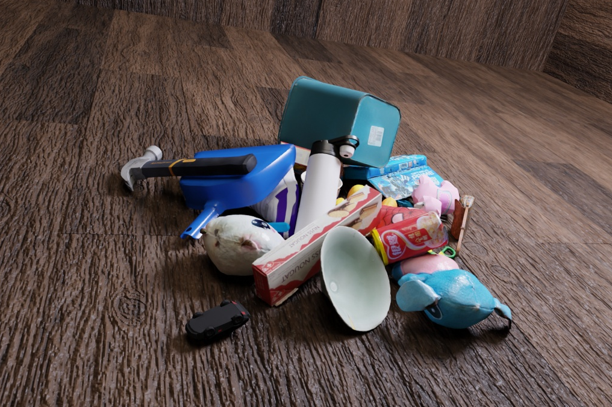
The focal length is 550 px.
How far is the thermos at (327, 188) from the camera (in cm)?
103.8
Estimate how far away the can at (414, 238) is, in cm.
98.8
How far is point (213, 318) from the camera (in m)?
0.773
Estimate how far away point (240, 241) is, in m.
0.898
